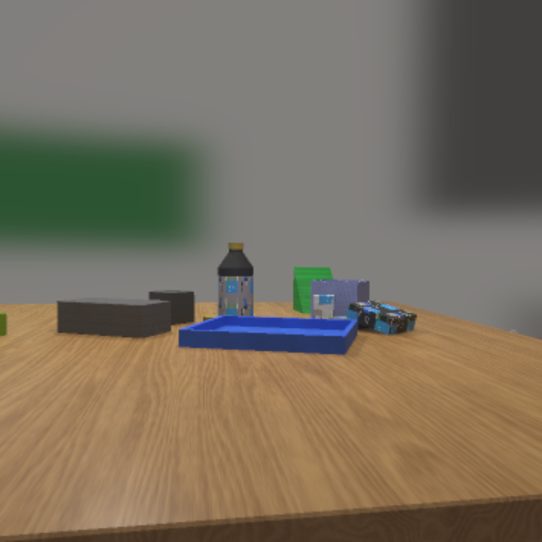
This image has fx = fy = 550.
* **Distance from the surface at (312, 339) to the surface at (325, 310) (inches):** 12.3 inches
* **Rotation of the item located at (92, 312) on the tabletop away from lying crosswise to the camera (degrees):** 22°
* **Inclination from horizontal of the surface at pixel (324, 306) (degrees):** 90°
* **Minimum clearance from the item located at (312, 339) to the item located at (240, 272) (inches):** 1.9 inches
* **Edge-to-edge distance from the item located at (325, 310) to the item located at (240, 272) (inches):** 4.7 inches
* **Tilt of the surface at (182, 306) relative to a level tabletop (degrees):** 90°
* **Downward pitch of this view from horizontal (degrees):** 2°
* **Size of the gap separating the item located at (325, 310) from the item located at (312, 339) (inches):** 4.6 inches
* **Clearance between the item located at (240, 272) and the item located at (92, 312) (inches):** 4.6 inches
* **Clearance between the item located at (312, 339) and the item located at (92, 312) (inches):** 3.1 inches
